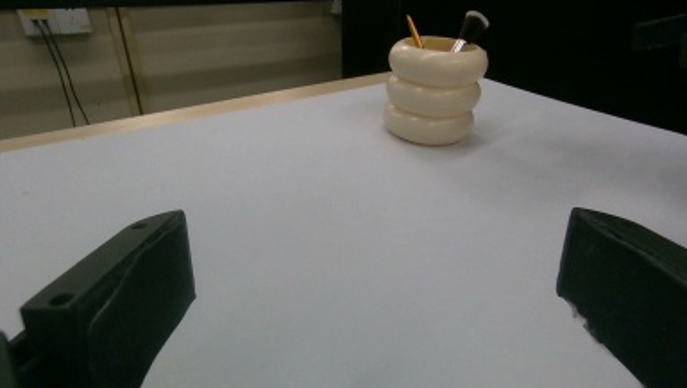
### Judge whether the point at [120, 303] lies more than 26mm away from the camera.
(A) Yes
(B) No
(A)

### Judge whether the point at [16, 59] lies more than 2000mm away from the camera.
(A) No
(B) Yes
(A)

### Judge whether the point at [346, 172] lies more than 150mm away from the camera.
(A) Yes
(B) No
(A)

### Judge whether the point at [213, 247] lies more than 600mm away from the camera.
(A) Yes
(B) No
(B)

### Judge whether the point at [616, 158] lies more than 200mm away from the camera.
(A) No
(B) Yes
(B)

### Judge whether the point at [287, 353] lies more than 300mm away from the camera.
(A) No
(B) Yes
(A)

